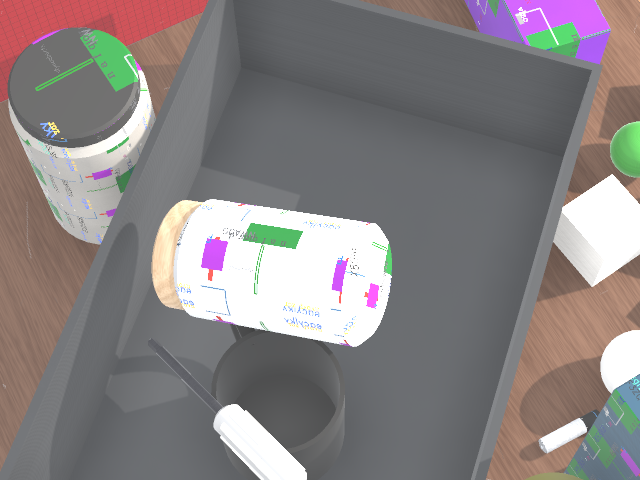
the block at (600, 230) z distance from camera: 871mm
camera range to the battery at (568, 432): 849mm
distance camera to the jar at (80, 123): 788mm
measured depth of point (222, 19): 889mm
